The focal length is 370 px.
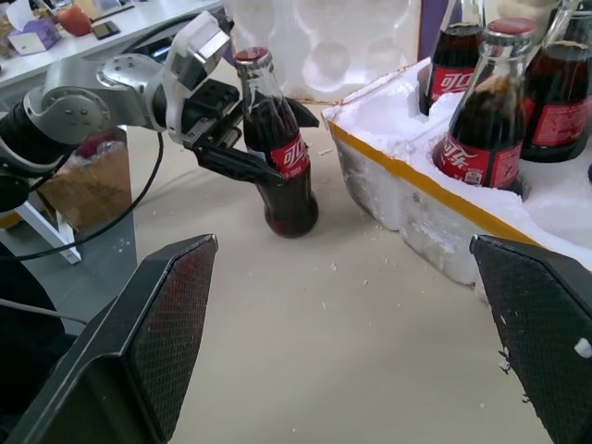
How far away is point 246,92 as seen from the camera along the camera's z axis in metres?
0.280

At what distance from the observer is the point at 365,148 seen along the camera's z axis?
293 millimetres

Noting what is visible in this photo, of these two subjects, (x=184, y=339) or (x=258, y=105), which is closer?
(x=184, y=339)

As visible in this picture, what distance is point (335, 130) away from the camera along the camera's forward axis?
0.324 metres

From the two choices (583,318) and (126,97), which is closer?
(583,318)

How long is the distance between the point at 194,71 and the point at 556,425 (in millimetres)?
288

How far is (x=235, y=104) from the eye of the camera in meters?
0.339

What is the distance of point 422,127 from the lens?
307 mm

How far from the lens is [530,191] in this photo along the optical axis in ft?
0.871

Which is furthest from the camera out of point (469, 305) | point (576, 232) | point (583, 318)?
point (469, 305)

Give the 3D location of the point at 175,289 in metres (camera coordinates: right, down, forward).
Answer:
(-0.023, 0.014, 0.073)

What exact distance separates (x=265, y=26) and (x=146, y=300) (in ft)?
1.615

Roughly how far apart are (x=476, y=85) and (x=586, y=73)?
0.081 metres

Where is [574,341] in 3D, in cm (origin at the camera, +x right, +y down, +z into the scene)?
(5.0, 2.1, 6.3)

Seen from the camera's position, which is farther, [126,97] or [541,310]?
[126,97]

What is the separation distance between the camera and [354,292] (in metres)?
0.324

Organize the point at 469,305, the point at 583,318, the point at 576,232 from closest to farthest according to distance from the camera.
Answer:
the point at 583,318 < the point at 576,232 < the point at 469,305

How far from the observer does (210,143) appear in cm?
31.6

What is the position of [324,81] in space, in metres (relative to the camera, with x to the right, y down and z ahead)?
(0.046, -0.195, 0.509)

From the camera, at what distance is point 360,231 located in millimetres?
369

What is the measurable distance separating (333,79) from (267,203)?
0.811 feet

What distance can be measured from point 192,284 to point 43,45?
1492 mm

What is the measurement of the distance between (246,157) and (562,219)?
23.5 centimetres
